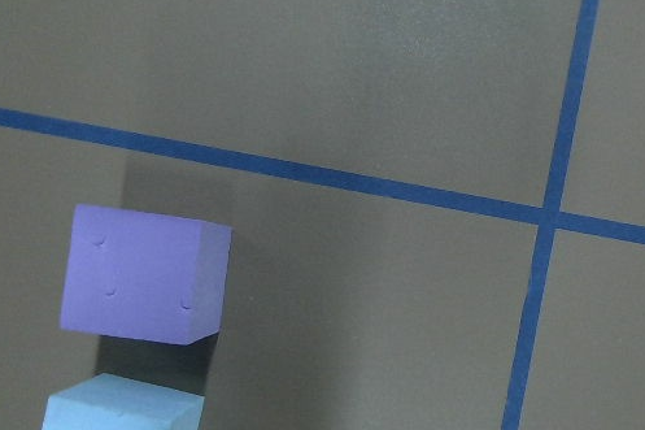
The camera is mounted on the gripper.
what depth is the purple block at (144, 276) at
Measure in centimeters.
Around 28.5 cm.

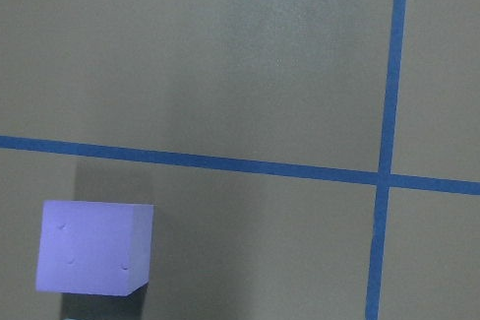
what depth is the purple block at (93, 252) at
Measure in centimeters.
Around 30.1 cm.

